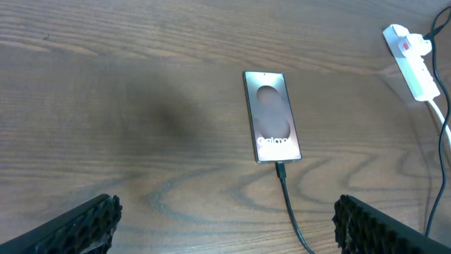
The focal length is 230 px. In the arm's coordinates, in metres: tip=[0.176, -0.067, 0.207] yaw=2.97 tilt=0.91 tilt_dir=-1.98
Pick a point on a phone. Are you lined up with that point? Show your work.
Phone: pixel (273, 128)
Where the gripper would land if lowered vertically: (175, 222)
Offset right in the image: about 0.141 m
Offset up in the image: about 0.144 m
Image right, in the arm's axes = (cos(yaw), sin(yaw)) = (cos(2.97), sin(2.97)) = (-0.985, 0.171)
Image up, in the arm's axes = (-sin(yaw), cos(yaw)) = (-0.171, -0.985)
Move = offset right * image right + offset up * image up = 0.141 * (-0.985, 0.171) + 0.144 * (-0.171, -0.985) = (-0.164, -0.118) m
Goal = tip + move = (0.176, -0.067) + (-0.164, -0.118) = (0.012, -0.185) m
Distance to move = sqrt((-0.164)^2 + (-0.118)^2) = 0.202 m
Lined up (within 0.02 m)? 0.202 >= 0.02, so no
